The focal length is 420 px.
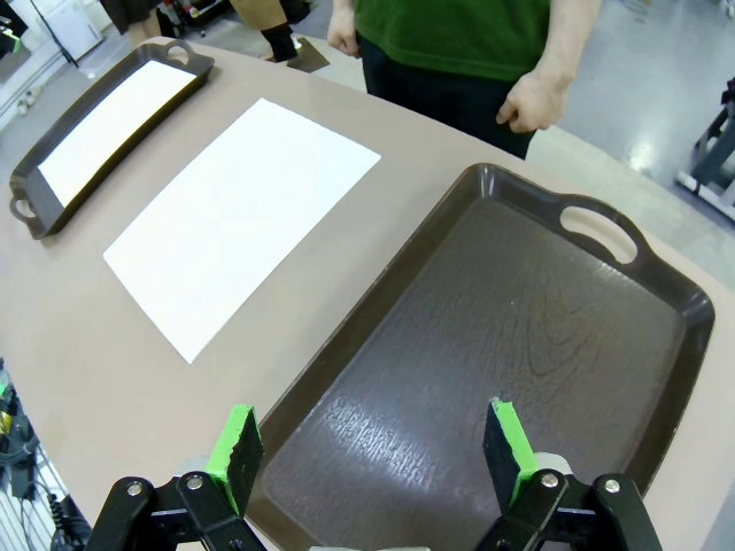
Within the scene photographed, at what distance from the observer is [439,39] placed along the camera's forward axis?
50.5 cm

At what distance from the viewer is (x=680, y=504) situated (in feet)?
0.83

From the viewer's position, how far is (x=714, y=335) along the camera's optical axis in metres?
0.31

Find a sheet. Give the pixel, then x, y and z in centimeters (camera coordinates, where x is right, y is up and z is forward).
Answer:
(244, 212), at (-13.8, 8.3, 43.9)

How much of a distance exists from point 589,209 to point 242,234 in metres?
0.35

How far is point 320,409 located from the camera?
33.3 centimetres

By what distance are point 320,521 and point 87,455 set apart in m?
0.27

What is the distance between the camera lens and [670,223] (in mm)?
1363

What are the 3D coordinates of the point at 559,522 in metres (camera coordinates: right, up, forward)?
(0.050, -0.061, 0.088)

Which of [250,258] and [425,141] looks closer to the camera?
[250,258]

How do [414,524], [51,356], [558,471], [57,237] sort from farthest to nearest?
[57,237] → [51,356] → [414,524] → [558,471]

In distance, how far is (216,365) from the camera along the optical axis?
368 millimetres

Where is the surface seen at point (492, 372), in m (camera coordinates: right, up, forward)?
(0.100, -0.069, 0.325)

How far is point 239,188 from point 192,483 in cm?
41.1

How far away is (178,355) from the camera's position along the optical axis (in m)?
0.38

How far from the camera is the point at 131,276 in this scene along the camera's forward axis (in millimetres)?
429

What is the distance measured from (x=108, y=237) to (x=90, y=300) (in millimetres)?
89

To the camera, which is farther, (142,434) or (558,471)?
(142,434)
